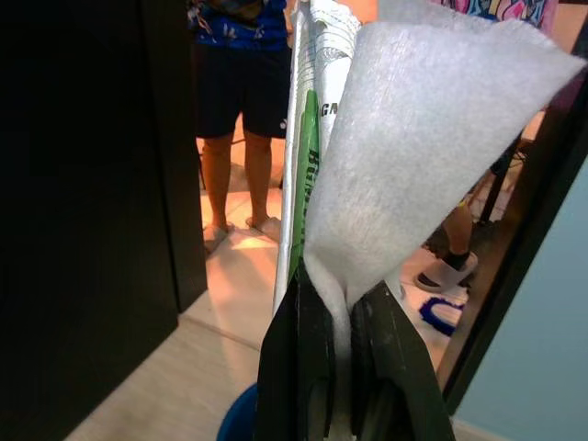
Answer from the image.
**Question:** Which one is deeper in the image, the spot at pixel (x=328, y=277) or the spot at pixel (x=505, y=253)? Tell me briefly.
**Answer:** The spot at pixel (x=505, y=253) lies farther out.

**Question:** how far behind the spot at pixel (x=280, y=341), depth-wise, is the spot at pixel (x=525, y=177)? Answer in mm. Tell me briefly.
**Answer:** The spot at pixel (x=525, y=177) is farther by 642 mm.

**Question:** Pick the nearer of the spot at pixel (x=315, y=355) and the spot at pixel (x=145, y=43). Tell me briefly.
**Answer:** I'd say the spot at pixel (x=315, y=355).

